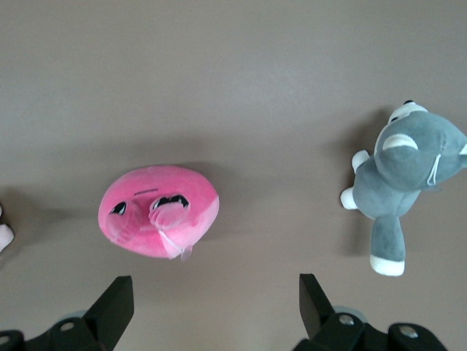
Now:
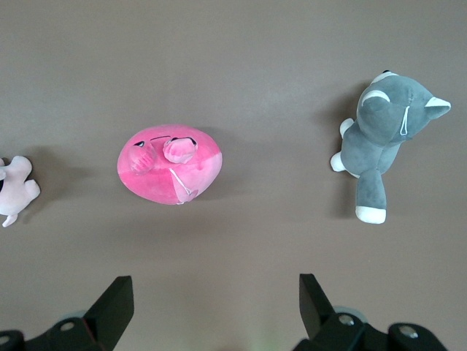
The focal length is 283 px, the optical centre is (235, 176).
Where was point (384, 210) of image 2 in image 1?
[403, 262]
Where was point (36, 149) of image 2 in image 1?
[5, 190]
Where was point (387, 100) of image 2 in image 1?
[415, 148]
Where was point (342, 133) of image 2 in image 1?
[355, 167]
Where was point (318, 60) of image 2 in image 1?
[328, 83]
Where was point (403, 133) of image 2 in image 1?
[431, 183]
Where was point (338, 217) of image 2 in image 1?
[347, 256]
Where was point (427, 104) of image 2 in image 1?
[461, 152]
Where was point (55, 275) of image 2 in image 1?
[38, 322]
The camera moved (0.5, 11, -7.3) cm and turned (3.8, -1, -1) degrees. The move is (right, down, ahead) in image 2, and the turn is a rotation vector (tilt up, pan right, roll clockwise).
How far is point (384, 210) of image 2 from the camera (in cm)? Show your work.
Same point in image 1: (403, 262)
Lens distortion: small
Without the rotation = (403, 262) rotated by (-3.8, 1, 1) degrees = (412, 287)
Shift in y = 287 - 210 = 77 px
Pixels from centre = 287 - 176 = 111 px
Depth = (focal length * move down - pixels from centre * move ahead) / shift = (283 * 11 - 111 * (-7.3)) / 77 = (3113 - (-810.3)) / 77 = 3923.3 / 77 = 51.0 cm
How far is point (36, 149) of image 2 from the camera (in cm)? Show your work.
Same point in image 1: (5, 190)
Lens distortion: small
Without the rotation = (5, 190) rotated by (-3.8, 1, 1) degrees = (12, 205)
Shift in y = 205 - 149 = 56 px
Pixels from centre = 205 - 176 = 29 px
Depth = (focal length * move down - pixels from centre * move ahead) / shift = (283 * 11 - 29 * (-7.3)) / 56 = (3113 - (-211.7)) / 56 = 3324.7 / 56 = 59.4 cm
